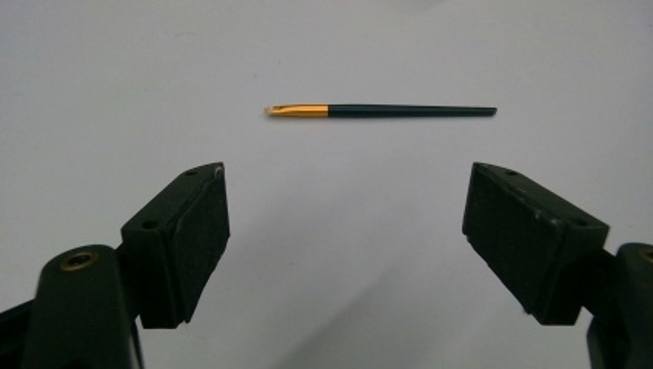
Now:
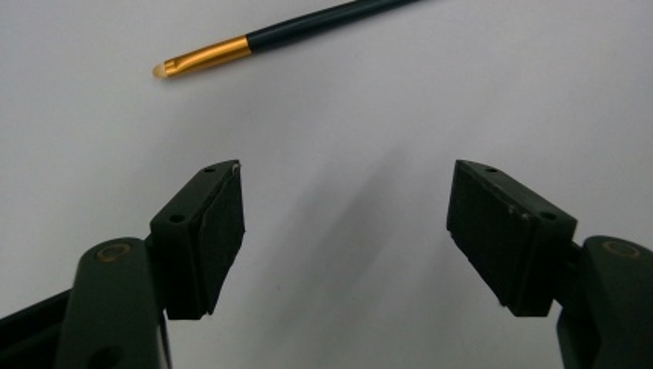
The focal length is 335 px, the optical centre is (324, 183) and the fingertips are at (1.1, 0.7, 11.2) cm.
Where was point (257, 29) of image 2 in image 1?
[336, 104]
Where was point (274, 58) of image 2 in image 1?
[340, 122]
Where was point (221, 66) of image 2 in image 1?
[305, 118]
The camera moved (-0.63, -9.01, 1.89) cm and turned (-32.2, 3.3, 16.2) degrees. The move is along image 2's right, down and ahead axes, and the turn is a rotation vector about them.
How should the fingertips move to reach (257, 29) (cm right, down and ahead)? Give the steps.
Same point in image 1: (336, 104)
Lens distortion: small
With the camera's turn undone = (336, 104) rotated by (32.2, -3.3, -16.2) degrees = (252, -152)
Shift in y = -152 − 29 = -181 px
Pixels from centre = -152 − 183 = -335 px
Depth = (focal length × move down − pixels from centre × move ahead) / shift = (335 × (-9.01) − (-335) × 1.89) / (-181) = (-3018.35 − (-633.15)) / (-181) = -2385.2 / (-181) = 13.2 cm
Right of the camera = (x − centre x) × depth / focal length = (257 − 324) × 13.2 / 335 = -2.6 cm
Down from the camera = (y − centre y) × depth / focal length = (29 − 183) × 13.2 / 335 = -6.1 cm
From the fingertips = (right, down, depth) − fingertips = (-2.6, -6.1, 13.2) − (1.1, 0.7, 11.2) = (-3.7, -6.8, 2.0) cm
Between the fingers? no
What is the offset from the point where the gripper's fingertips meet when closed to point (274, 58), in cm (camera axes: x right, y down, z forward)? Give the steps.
Same point in image 1: (340, 122)
Lens distortion: small
With the camera's turn undone = (340, 122) rotated by (32.2, -3.3, -16.2) degrees = (266, -121)
Shift in y = -121 − 58 = -179 px
Pixels from centre = -121 − 183 = -304 px
Depth = (focal length × move down − pixels from centre × move ahead) / shift = (335 × (-9.01) − (-304) × 1.89) / (-179) = (-3018.35 − (-574.56)) / (-179) = -2443.79 / (-179) = 13.7 cm
Right of the camera = (x − centre x) × depth / focal length = (274 − 324) × 13.7 / 335 = -2.0 cm
Down from the camera = (y − centre y) × depth / focal length = (58 − 183) × 13.7 / 335 = -5.1 cm
From the fingertips = (right, down, depth) − fingertips = (-2.0, -5.1, 13.7) − (1.1, 0.7, 11.2) = (-3.1, -5.8, 2.5) cm
Between the fingers? no
